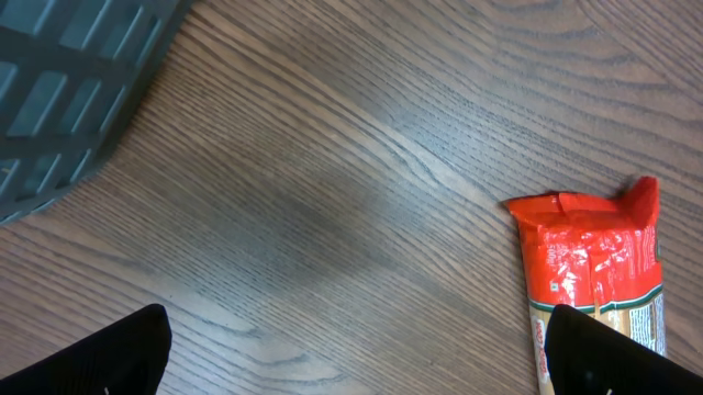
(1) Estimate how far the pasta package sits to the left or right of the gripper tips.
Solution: Right: 152 millimeters
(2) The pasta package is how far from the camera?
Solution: 225 millimeters
